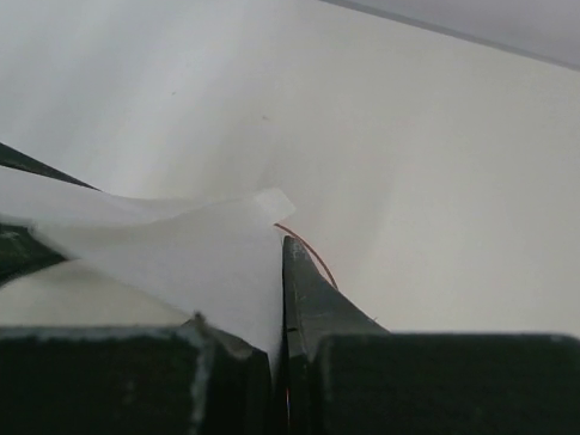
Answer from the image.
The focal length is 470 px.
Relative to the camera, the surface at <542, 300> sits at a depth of 42 cm.
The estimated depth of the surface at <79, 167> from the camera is 47 cm.
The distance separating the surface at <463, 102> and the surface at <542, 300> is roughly 21 cm.
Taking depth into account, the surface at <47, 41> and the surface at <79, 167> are 18 cm apart.
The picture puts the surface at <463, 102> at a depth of 50 cm.
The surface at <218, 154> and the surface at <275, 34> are 17 cm apart.
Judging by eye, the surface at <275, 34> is 53 cm from the camera.
